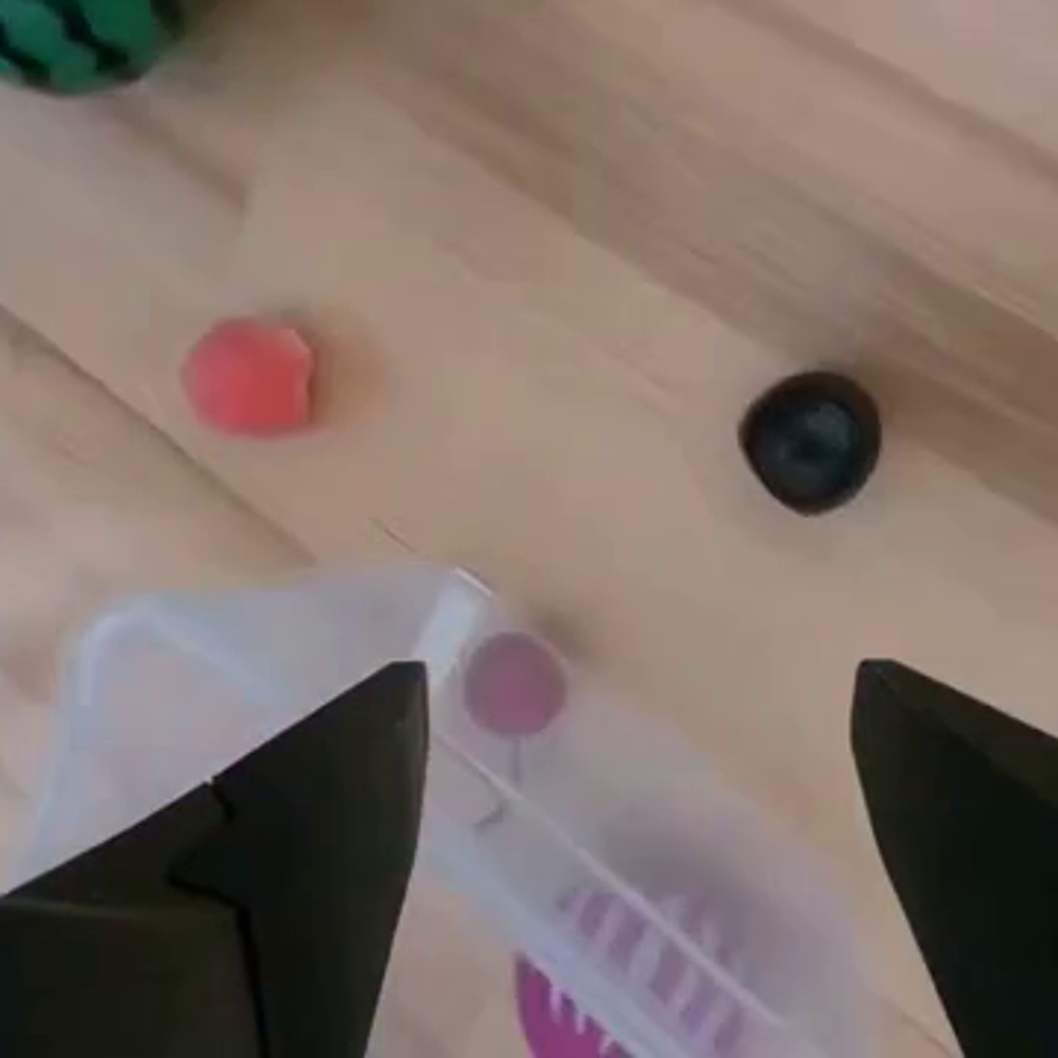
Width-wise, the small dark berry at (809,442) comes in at 2.5 centimeters.
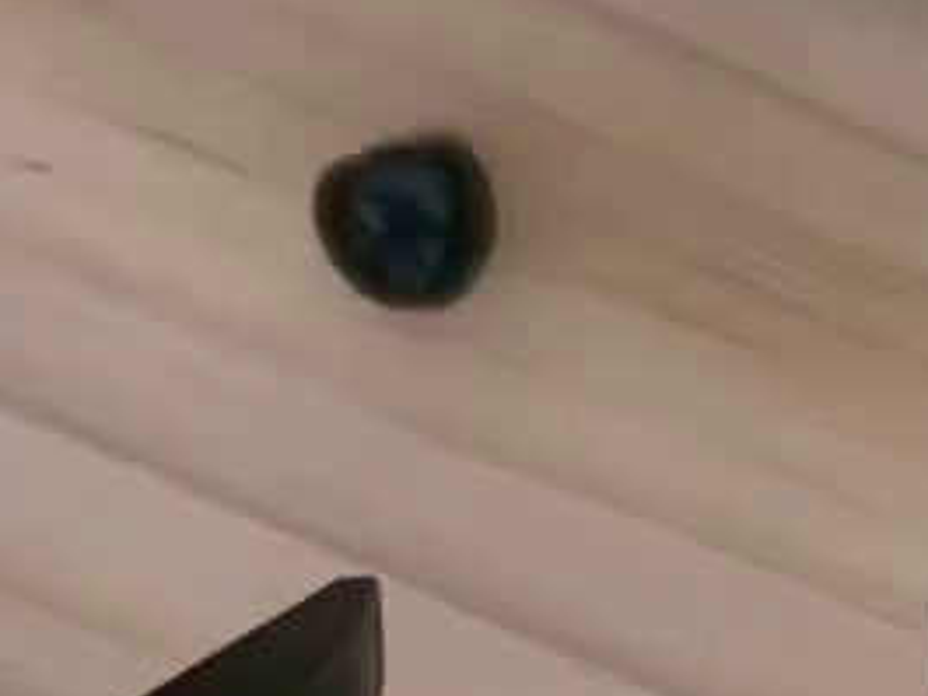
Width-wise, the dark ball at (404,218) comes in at 2.7 centimeters.
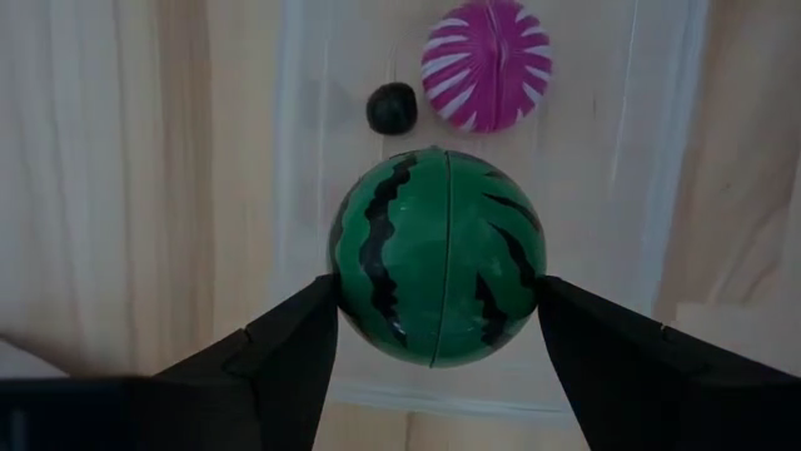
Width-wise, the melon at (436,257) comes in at 5.2 centimeters.
